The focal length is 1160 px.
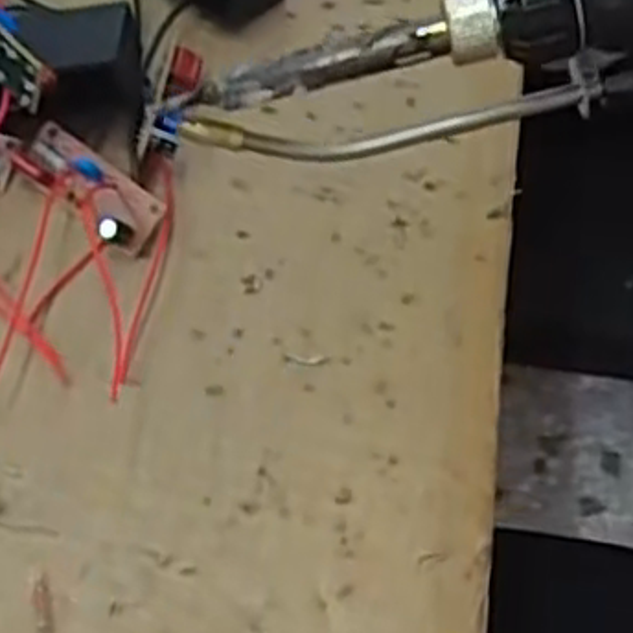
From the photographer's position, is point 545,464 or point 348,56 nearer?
point 348,56

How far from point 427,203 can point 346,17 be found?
7.9cm

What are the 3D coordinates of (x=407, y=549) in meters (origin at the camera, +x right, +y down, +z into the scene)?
(0.021, 0.053, 0.264)

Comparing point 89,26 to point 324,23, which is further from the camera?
point 324,23

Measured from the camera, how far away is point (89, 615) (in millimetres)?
252

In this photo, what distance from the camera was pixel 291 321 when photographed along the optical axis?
0.970ft

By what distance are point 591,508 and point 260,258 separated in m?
0.91

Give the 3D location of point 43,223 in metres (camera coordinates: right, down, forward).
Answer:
(-0.072, -0.025, 0.307)

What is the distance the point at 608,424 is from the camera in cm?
119.5

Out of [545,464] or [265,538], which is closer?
[265,538]

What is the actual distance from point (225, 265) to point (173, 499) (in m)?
0.07

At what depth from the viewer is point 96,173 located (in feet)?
1.01

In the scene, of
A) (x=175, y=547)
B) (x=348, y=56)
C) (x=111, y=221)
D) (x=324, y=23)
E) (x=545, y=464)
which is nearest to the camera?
(x=348, y=56)

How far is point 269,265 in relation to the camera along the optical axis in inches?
11.98

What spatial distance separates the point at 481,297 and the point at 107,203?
0.10m

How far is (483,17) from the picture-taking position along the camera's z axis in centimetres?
20.9

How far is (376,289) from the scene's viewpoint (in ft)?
0.99

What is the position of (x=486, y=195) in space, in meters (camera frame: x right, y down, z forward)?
(0.047, -0.033, 0.321)

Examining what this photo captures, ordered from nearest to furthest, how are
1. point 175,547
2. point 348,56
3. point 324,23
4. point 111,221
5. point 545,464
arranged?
point 348,56
point 175,547
point 111,221
point 324,23
point 545,464

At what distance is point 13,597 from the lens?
252 millimetres

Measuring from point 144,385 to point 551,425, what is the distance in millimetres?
949

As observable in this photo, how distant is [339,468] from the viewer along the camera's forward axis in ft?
0.90
